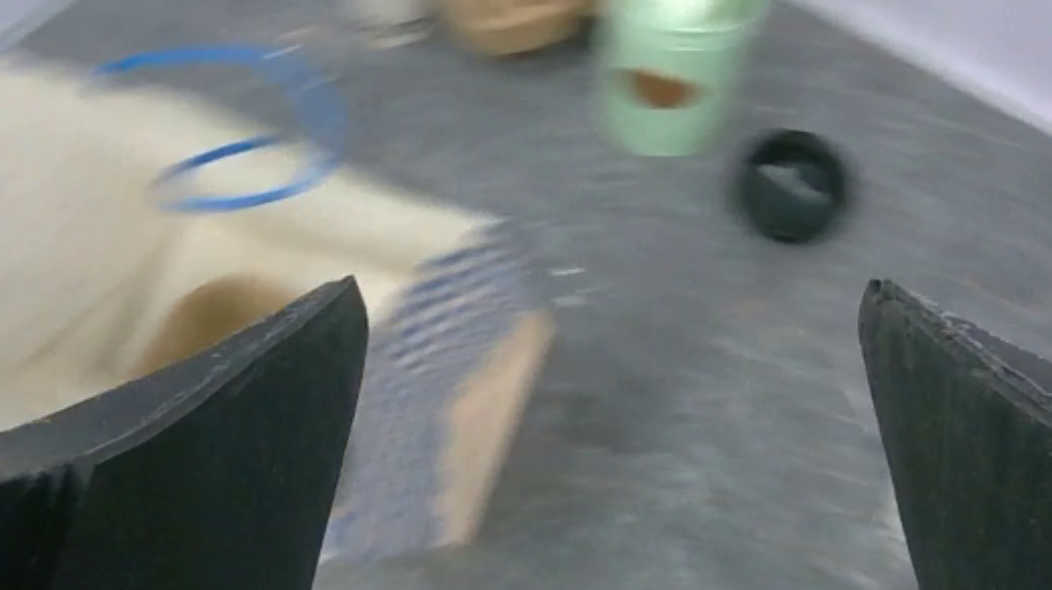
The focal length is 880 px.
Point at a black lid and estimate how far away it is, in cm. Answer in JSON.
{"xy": [793, 171], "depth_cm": 69.7}
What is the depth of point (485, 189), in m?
0.687
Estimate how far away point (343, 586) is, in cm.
54.1
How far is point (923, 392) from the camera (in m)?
0.119
